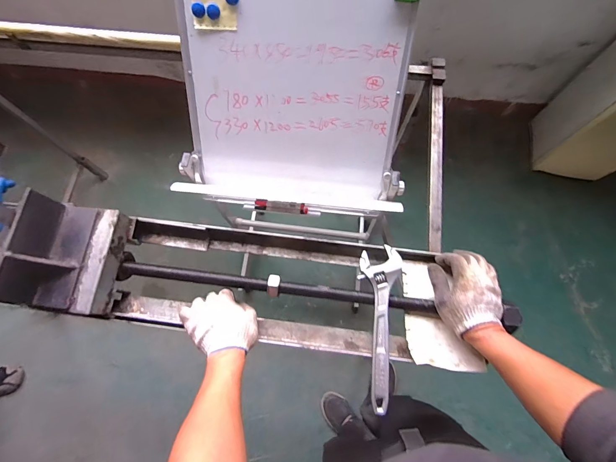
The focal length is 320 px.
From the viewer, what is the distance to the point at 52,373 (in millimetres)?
1427

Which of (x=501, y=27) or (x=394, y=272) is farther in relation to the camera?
(x=501, y=27)

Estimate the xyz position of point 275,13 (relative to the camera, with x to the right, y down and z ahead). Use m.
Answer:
(-0.067, -0.447, 0.652)

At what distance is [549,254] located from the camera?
1501 millimetres

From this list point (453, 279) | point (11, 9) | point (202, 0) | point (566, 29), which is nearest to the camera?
point (453, 279)

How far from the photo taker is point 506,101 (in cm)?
156.9

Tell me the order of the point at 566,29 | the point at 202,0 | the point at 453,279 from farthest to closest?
the point at 566,29 > the point at 202,0 > the point at 453,279

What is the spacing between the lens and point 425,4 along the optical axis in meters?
1.24

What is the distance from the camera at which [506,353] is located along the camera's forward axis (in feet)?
1.58

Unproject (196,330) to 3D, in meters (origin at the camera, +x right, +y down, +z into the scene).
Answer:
(-0.202, 0.180, 0.576)

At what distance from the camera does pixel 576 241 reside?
1.49 m

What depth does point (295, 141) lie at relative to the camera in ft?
2.56

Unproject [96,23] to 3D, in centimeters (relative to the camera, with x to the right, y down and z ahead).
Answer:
(-101.1, -98.9, 151.3)

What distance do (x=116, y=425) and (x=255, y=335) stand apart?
48.62 inches

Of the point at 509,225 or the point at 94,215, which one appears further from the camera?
the point at 509,225

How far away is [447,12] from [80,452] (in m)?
2.35

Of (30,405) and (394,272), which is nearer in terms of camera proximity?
(394,272)

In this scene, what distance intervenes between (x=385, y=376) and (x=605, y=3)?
1508 millimetres

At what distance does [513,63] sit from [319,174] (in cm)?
121.8

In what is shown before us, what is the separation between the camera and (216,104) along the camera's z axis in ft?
2.49

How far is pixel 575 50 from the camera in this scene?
4.246 ft

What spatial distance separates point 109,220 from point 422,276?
2.012 feet

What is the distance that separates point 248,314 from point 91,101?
6.342 ft
